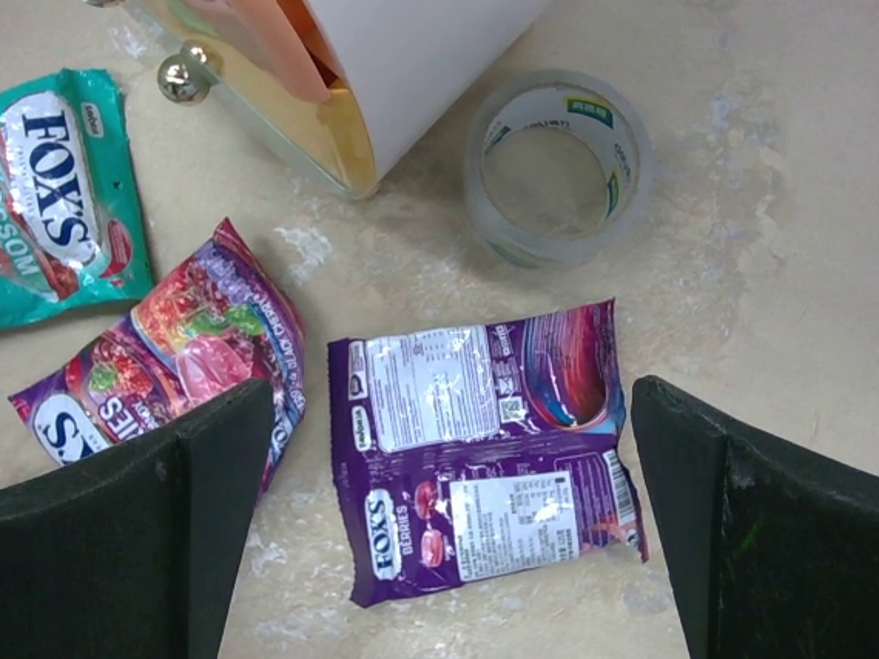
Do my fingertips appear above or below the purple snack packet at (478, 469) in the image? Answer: above
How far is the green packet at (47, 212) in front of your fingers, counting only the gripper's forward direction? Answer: 5.8 inches
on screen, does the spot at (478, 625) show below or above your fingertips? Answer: below
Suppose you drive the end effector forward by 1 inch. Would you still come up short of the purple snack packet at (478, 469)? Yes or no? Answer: yes
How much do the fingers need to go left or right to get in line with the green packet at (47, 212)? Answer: 7.9 inches left
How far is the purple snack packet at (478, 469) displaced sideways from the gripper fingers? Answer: 0.5 inches right
